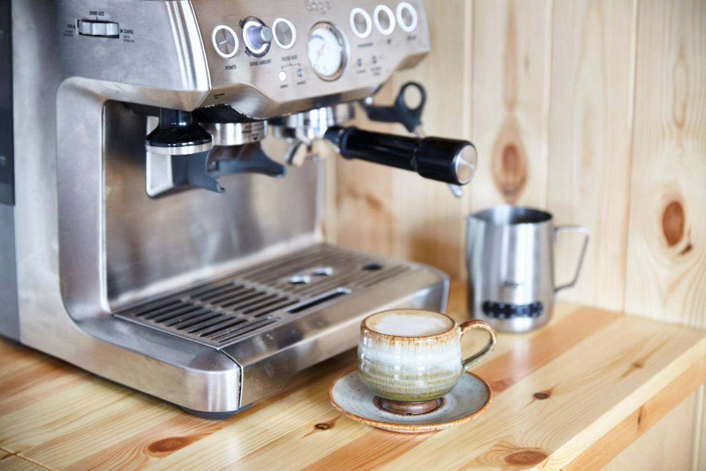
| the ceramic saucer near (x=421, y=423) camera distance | 103.3 cm. |
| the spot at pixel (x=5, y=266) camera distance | 116.5 cm. |
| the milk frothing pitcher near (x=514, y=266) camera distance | 121.1 cm. |
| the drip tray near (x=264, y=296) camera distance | 118.1 cm. |
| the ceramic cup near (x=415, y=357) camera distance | 101.9 cm. |
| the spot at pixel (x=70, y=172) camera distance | 109.5 cm. |
